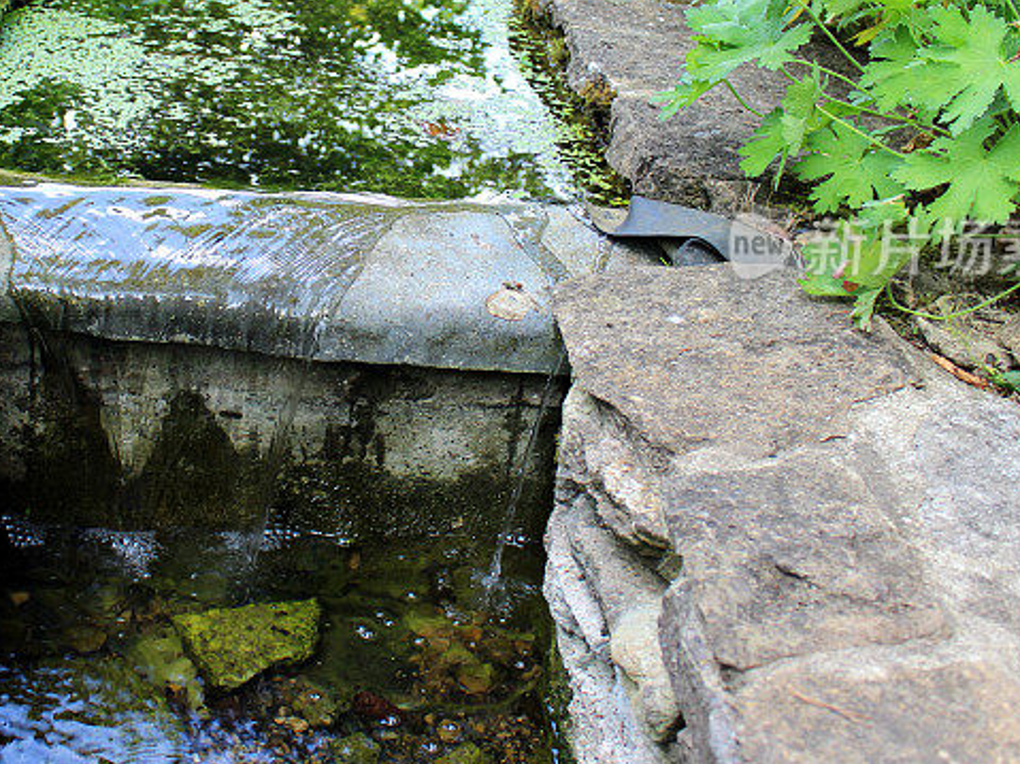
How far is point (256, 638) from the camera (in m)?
2.123
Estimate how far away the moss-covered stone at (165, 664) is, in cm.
206.2
